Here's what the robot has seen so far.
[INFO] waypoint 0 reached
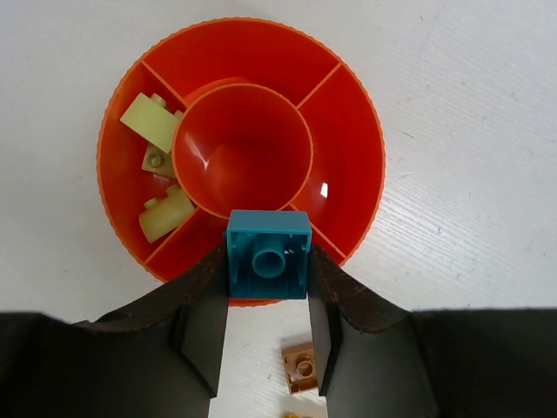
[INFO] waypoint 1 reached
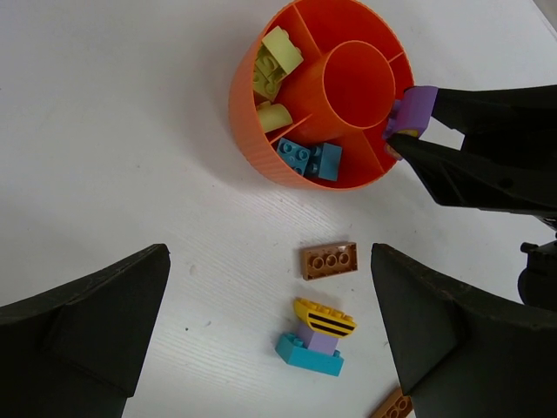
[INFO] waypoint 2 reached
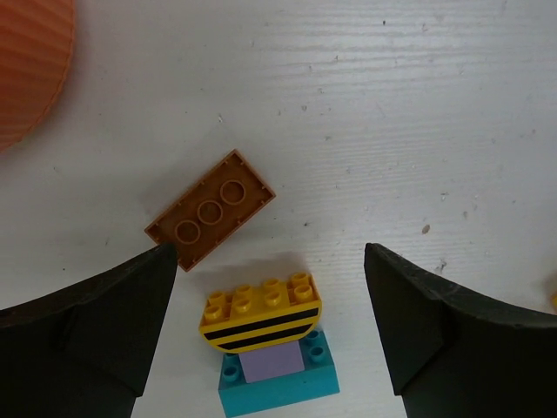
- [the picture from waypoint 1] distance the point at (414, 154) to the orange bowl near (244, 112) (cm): 12.8
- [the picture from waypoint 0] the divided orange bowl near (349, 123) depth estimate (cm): 19.4
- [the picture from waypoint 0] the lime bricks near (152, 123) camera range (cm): 18.1
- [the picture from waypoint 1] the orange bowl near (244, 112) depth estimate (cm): 25.3
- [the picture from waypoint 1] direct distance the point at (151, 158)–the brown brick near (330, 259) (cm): 20.6
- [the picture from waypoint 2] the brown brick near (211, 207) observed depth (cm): 17.8
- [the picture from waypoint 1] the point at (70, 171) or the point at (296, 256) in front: point at (70, 171)
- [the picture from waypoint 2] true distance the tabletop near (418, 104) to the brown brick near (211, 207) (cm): 12.2
